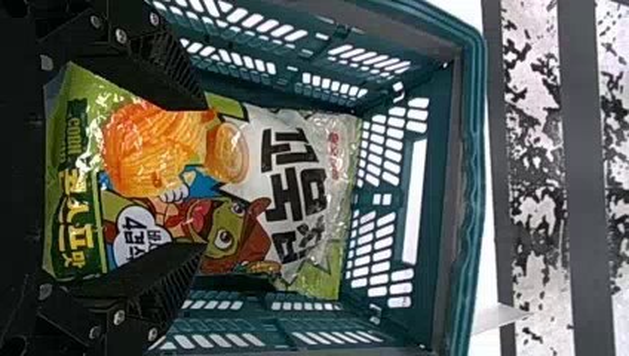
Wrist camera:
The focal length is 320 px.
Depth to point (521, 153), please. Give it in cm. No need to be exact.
It's roughly 151 cm from the lens.
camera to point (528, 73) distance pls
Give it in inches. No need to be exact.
Looks like 61 in.
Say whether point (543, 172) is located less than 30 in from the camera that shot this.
no
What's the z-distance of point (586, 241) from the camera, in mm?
1650 mm or so.
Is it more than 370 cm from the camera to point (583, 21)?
no
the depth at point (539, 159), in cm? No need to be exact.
Roughly 155 cm.
